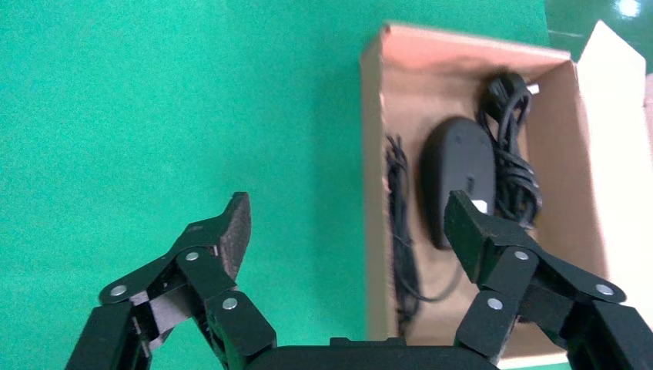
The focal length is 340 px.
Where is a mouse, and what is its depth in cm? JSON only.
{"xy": [458, 173], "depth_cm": 26.6}
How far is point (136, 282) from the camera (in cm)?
9.5
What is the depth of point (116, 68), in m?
0.231
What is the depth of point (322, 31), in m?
0.279
